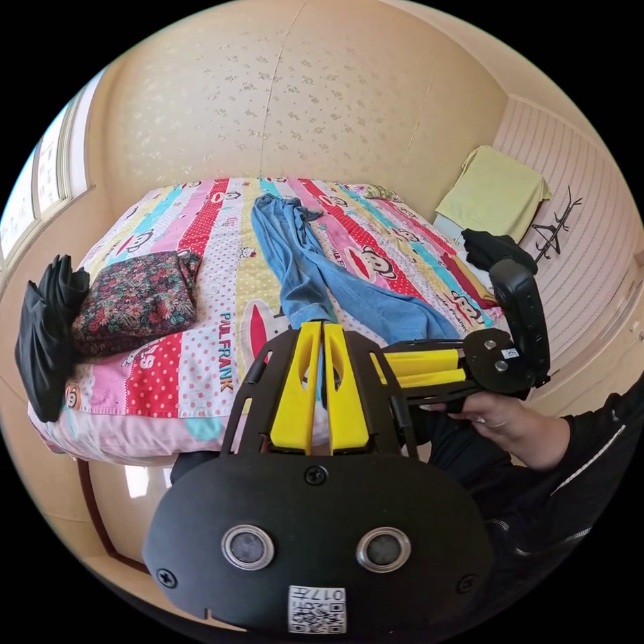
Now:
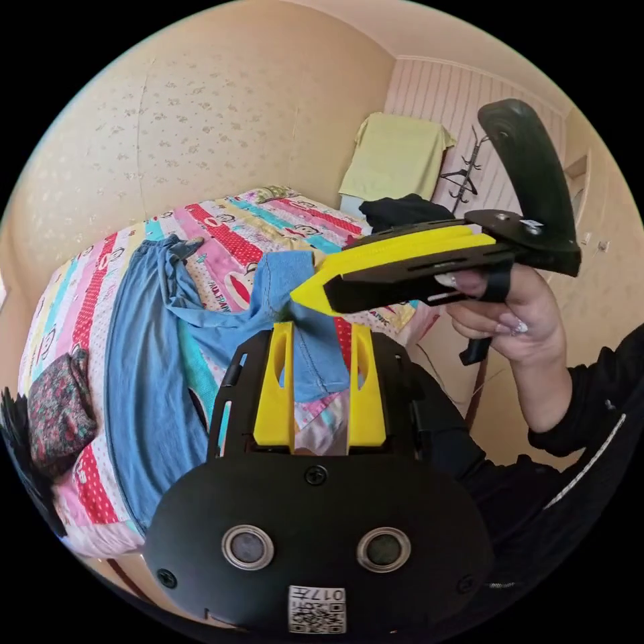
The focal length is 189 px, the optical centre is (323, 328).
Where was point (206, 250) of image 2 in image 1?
[325, 221]
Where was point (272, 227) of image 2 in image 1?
[380, 223]
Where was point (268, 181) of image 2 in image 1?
[377, 180]
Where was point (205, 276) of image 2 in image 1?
[327, 242]
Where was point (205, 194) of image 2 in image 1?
[318, 174]
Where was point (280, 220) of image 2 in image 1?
[387, 219]
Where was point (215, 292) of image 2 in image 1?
[336, 257]
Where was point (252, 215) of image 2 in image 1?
[362, 206]
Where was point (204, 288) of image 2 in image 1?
[326, 251]
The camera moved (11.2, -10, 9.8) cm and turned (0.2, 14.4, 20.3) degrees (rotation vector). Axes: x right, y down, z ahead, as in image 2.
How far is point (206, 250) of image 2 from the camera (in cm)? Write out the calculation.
Match in image 1: (325, 221)
Lens distortion: too large to triangulate
Depth: about 58.4 cm
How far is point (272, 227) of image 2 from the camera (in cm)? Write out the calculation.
Match in image 1: (380, 223)
Lens distortion: too large to triangulate
Depth: about 81.1 cm
